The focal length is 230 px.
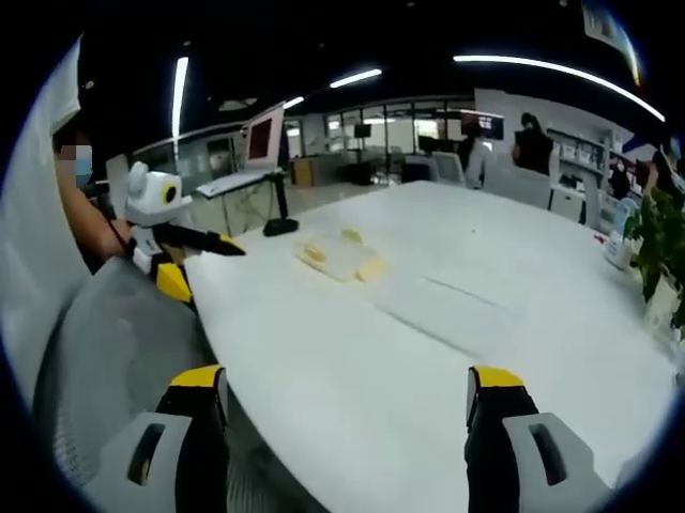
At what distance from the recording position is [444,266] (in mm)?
386

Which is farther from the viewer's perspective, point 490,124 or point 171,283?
point 490,124

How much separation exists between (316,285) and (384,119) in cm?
578.1

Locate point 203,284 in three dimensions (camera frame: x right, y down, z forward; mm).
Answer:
(-281, 43, 386)

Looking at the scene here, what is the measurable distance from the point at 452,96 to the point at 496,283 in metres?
5.85

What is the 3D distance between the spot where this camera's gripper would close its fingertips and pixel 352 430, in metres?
0.10

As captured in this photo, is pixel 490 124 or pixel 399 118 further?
pixel 399 118

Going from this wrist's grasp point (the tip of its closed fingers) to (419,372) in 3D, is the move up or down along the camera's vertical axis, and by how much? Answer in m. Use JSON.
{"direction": "down", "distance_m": 0.060}

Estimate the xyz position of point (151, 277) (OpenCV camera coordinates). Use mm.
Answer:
(-226, 16, 192)

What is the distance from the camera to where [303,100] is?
15.641ft

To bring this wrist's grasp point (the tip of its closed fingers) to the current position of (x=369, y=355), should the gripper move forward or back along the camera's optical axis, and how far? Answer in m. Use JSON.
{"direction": "forward", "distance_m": 0.111}

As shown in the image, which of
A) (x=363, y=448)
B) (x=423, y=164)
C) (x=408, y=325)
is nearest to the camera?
(x=363, y=448)

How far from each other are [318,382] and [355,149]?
5603 millimetres

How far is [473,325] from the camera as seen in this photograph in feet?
0.84

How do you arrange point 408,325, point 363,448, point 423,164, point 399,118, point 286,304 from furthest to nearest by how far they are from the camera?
point 399,118
point 423,164
point 286,304
point 408,325
point 363,448

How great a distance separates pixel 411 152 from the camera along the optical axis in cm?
488.5

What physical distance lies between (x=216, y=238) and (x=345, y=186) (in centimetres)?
466.0

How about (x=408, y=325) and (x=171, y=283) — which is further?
(x=408, y=325)

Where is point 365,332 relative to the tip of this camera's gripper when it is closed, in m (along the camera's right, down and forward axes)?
(0.013, 0.031, 0.142)

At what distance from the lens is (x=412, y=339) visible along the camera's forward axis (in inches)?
9.95

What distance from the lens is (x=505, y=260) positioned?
15.15 inches

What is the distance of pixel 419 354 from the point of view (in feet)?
0.76

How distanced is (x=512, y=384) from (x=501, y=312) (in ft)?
0.84

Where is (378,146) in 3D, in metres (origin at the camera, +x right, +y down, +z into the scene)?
(0.808, -2.894, 5.068)

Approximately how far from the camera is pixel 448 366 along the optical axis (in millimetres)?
211

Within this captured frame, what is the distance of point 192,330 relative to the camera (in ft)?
0.93

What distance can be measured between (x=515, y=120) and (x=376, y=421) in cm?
575.2
